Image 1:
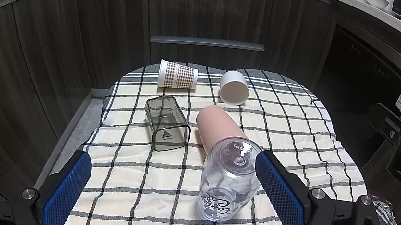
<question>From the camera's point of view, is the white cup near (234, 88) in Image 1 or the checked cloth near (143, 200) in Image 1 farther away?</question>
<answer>white cup</answer>
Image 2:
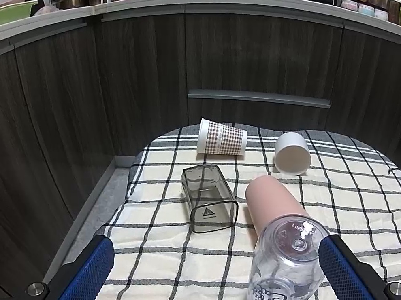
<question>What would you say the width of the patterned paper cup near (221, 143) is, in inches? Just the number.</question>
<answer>2.4</answer>
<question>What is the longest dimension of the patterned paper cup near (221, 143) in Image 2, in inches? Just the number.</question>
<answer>3.7</answer>
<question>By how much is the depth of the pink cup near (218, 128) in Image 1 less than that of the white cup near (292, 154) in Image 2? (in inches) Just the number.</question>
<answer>4.9</answer>
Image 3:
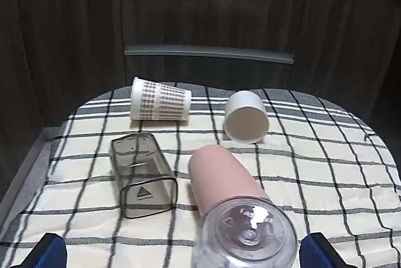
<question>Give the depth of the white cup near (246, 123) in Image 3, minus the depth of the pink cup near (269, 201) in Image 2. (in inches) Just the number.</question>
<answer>3.9</answer>
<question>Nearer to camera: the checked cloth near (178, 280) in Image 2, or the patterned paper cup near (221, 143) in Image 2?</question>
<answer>checked cloth</answer>
